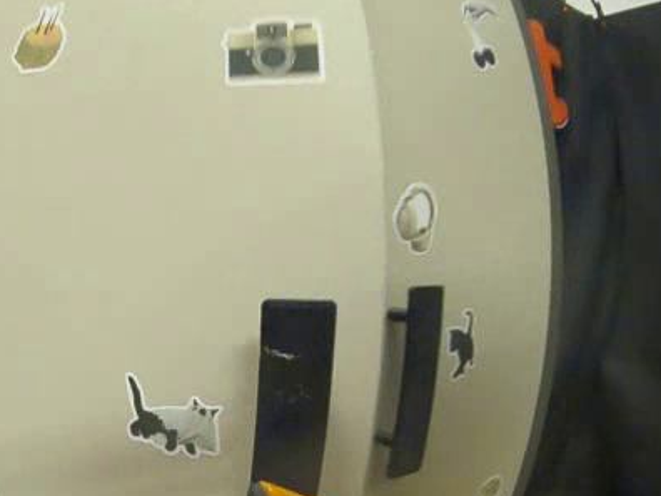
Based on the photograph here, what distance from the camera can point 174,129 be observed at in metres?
0.26

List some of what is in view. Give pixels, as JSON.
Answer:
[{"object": "black handle", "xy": [294, 396]}]

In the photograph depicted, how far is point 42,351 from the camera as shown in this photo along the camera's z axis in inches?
9.84

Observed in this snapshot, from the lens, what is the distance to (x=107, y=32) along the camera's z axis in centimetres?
26.1

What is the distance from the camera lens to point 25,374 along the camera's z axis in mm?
249

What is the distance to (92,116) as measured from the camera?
25.7cm

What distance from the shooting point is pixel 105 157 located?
25.6 cm

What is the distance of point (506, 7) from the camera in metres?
0.44

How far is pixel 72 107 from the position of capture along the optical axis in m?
0.26
